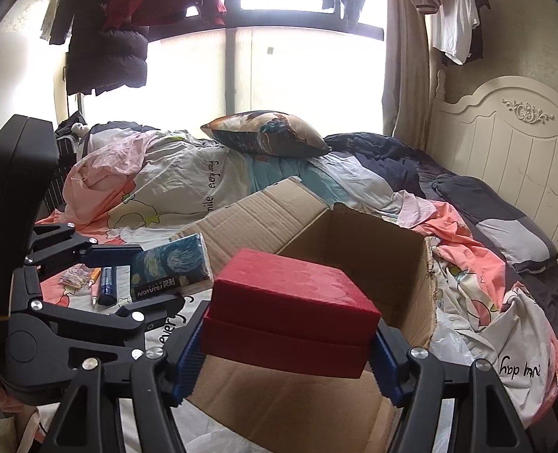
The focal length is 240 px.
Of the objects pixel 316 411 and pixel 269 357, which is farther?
pixel 316 411

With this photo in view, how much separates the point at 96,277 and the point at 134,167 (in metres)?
0.386

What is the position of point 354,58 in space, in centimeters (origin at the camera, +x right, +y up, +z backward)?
(44.7, 103.4, -115.4)

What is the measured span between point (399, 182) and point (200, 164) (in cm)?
62.1

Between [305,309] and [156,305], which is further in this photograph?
[156,305]

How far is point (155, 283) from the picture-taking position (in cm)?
15.1

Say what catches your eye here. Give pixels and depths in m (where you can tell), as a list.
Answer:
- red box (288, 308): 0.087 m
- small clear packet (75, 277)
- open cardboard box (364, 250): 0.370 m
- dark blue tube (108, 284): 0.381 m

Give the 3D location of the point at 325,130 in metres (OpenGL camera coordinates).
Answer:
(0.292, 0.618, -1.441)

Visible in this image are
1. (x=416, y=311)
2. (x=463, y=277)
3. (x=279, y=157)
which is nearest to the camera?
(x=416, y=311)

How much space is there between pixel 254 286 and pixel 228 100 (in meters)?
1.500

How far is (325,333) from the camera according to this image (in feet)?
0.290

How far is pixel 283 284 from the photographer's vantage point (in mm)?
98

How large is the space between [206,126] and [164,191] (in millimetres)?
237

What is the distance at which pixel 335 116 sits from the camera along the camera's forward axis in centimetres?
138.5

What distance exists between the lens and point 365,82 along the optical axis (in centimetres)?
122.5

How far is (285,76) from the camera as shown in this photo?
1.257m

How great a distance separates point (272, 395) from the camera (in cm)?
12.1

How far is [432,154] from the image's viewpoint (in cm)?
132.3
